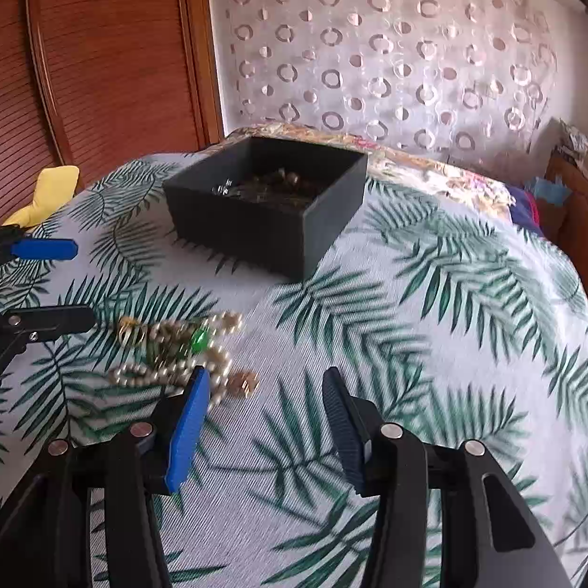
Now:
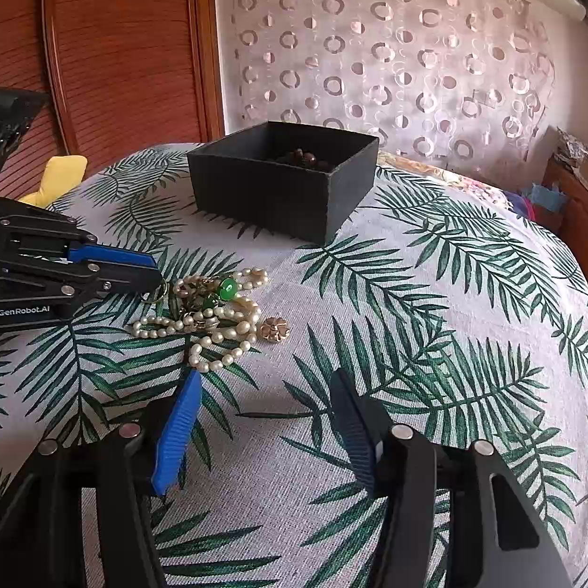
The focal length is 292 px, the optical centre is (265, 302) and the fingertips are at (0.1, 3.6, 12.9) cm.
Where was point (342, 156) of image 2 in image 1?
[325, 181]
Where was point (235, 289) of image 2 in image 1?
[208, 338]
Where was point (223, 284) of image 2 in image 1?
[196, 334]
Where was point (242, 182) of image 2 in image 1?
[216, 216]
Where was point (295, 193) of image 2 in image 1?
[270, 232]
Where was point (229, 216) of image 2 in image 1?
[209, 247]
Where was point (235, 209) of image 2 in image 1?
[213, 241]
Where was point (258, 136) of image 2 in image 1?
[238, 155]
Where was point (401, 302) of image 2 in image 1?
[378, 349]
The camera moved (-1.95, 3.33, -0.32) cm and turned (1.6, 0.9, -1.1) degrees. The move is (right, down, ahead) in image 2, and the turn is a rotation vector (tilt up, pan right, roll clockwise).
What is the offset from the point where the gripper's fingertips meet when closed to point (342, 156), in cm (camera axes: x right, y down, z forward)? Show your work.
Same point in image 1: (325, 181)
Lens distortion: too large to triangulate
Depth ≈ 25.9 cm
Right of the camera ≈ 7.7 cm
Down from the camera ≈ -14.7 cm
From the fingertips = (right, down, depth) - fingertips = (7.7, -14.7, 25.9) - (0.1, 3.6, 12.9) = (7.6, -18.3, 13.0) cm
Would the fingertips close on that exact spot? no
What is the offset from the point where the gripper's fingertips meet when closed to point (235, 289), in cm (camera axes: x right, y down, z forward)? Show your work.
Same point in image 1: (208, 338)
Lens distortion: small
Corrected for the turn = (208, 338) rotated by (-1.6, -0.9, 1.1) degrees = (202, 345)
Shift in y = 345 - 289 = 56 px
Pixels from centre = 345 - 302 = 43 px
Depth = (focal length * move down - pixels from centre * move ahead) / shift = (292 * 3.33 - 43 * (-0.32)) / 56 = (972.36 - (-13.76)) / 56 = 986.12 / 56 = 17.6 cm
Right of the camera = (x - centre x) * depth / focal length = (235 - 265) * 17.6 / 292 = -1.8 cm
Down from the camera = (y - centre y) * depth / focal length = (289 - 302) * 17.6 / 292 = -0.8 cm
From the fingertips = (right, down, depth) - fingertips = (-1.8, -0.8, 17.6) - (0.1, 3.6, 12.9) = (-1.9, -4.4, 4.7) cm
Would the fingertips close on that exact spot? no
